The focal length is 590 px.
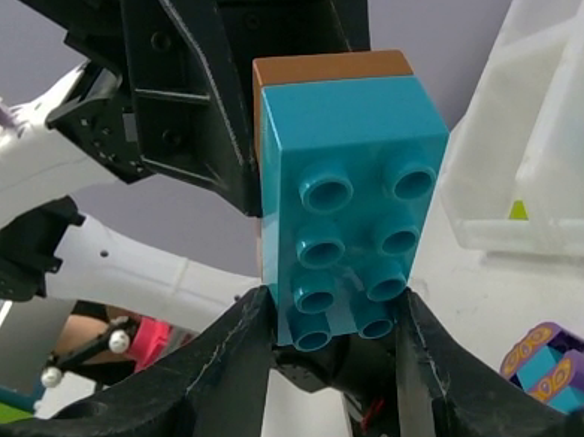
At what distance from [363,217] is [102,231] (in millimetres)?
449

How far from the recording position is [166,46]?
18.7 centimetres

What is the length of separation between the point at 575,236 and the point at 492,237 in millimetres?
100

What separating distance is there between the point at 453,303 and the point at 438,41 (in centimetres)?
34.2

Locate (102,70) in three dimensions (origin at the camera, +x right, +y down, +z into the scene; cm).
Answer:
(-10.2, -8.0, 32.9)

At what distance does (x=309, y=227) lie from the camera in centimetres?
11.3

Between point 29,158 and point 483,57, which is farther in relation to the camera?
point 483,57

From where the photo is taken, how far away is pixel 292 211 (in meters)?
0.110

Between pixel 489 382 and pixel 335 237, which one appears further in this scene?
pixel 335 237

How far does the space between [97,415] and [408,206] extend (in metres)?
0.066

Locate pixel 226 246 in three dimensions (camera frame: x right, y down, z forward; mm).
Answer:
(-94, 42, 870)

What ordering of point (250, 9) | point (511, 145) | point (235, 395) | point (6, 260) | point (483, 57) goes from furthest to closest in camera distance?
point (483, 57) → point (511, 145) → point (6, 260) → point (250, 9) → point (235, 395)

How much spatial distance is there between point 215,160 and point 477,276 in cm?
44.4

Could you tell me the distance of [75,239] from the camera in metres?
0.511

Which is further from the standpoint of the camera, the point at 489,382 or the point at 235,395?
the point at 235,395

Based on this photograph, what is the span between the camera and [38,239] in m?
0.494

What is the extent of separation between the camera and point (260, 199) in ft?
0.441

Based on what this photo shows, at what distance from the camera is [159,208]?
2.738ft

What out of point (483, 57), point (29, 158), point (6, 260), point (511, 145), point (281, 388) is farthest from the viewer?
point (281, 388)

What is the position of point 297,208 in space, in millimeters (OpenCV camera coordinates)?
(1, -2, 109)

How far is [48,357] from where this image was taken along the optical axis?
1013mm

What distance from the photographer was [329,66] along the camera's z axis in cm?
11.5

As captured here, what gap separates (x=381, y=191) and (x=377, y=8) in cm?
64.5
